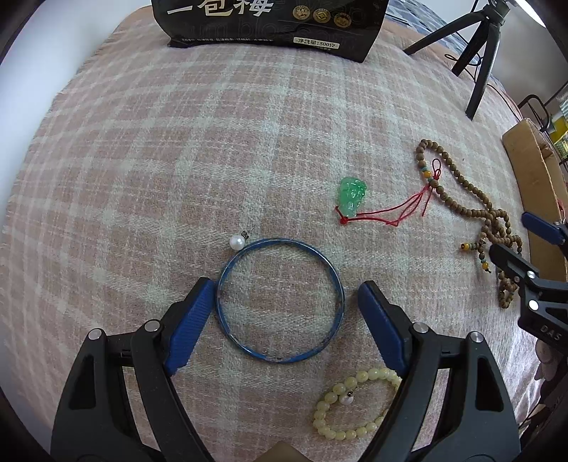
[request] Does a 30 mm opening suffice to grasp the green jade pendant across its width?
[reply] yes
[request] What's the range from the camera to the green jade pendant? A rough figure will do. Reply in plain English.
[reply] From the viewpoint of this photo, the green jade pendant is 129 mm away.
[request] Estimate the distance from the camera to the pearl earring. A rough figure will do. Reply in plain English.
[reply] The camera is separated from the pearl earring by 115 mm.
